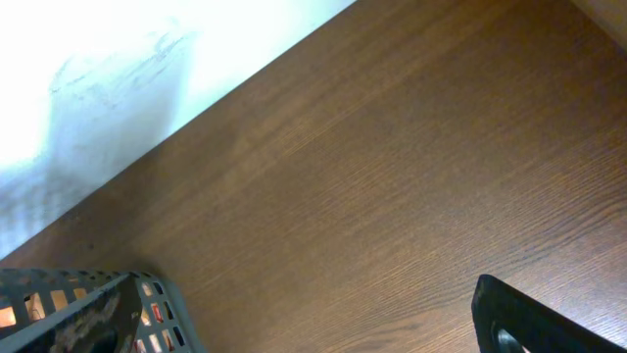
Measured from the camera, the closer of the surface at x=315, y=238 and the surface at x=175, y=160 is the surface at x=315, y=238.
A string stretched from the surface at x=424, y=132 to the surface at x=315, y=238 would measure 20.0 cm.
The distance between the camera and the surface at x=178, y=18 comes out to 35.0 cm.
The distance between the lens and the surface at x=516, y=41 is 40.2 cm.
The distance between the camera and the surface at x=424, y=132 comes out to 41.3 cm.
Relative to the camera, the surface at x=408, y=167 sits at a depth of 41.1 cm.
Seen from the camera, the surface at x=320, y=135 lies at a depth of 45.1 cm.
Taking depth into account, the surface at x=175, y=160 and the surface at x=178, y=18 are 23.0 cm apart.
